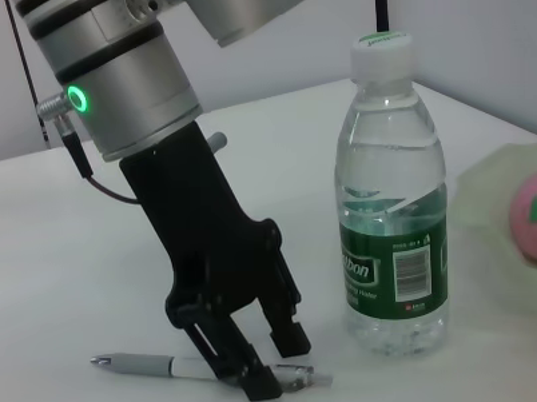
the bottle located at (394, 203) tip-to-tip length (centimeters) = 17.7
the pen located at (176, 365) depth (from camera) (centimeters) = 48.7
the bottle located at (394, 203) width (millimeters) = 58
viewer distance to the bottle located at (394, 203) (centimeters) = 41.8
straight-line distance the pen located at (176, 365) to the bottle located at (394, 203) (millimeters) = 166
